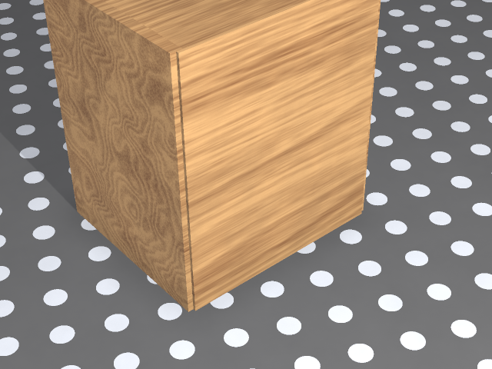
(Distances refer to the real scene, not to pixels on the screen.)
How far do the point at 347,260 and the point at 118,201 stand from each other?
256 millimetres

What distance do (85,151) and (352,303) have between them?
325 mm

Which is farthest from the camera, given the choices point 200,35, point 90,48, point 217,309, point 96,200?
point 96,200

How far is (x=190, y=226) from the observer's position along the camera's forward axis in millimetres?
862

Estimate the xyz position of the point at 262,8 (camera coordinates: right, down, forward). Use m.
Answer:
(0.015, -0.158, 0.812)

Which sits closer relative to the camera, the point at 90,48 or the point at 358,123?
the point at 90,48

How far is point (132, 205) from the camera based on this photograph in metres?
0.931

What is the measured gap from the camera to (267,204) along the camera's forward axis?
3.036ft

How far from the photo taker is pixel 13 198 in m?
1.084

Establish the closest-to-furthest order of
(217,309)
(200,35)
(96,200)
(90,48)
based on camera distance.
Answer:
1. (200,35)
2. (90,48)
3. (217,309)
4. (96,200)

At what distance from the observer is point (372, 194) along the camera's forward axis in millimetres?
1081

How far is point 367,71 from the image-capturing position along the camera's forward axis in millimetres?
932

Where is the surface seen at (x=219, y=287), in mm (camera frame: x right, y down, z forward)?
(-27, 107, 938)

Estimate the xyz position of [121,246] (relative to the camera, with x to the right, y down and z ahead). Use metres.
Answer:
(-0.137, 0.068, 0.998)

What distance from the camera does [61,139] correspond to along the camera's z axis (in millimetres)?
1183

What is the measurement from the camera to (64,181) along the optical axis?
110.9 centimetres

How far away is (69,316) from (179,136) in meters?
0.249

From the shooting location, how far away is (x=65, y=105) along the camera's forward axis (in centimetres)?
96.2

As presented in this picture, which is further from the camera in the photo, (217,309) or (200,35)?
(217,309)

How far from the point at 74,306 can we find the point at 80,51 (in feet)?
0.862

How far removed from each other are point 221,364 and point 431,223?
316 millimetres

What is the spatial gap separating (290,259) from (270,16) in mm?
300
